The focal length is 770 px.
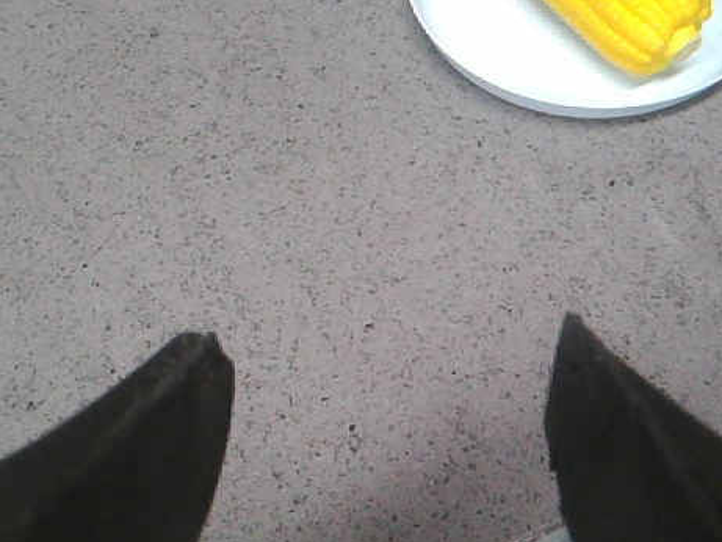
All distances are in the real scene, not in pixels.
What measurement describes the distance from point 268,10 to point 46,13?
0.12m

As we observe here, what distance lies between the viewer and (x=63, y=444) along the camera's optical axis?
3.33 inches

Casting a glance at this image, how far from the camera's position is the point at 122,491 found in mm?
87

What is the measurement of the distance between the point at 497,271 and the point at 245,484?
13.0cm

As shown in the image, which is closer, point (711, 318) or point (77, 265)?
point (711, 318)

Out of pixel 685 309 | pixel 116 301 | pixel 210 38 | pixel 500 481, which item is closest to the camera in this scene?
pixel 500 481

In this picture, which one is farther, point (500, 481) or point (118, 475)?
point (500, 481)

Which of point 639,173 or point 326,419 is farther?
point 639,173

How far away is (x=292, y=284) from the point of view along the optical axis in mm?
328

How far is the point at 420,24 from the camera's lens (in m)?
0.39

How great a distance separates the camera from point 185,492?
0.340 ft

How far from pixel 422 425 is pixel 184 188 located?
0.504ft

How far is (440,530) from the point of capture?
0.28 m

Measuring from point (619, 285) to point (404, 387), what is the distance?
98 mm

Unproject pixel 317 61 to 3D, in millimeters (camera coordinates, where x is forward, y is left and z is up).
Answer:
(381, 22, 105)

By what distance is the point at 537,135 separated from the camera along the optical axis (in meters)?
0.35

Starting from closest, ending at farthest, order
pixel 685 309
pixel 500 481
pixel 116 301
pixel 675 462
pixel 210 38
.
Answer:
pixel 675 462 → pixel 500 481 → pixel 685 309 → pixel 116 301 → pixel 210 38

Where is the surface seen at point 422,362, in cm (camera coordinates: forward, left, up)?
(30.8, -2.4, -3.6)

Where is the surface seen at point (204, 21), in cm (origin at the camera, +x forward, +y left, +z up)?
(40.1, 8.2, 13.2)

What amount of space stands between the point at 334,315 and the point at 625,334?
117 millimetres

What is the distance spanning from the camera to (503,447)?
29.1 centimetres

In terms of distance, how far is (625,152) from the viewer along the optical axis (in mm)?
342

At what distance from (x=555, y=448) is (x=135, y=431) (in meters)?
0.06
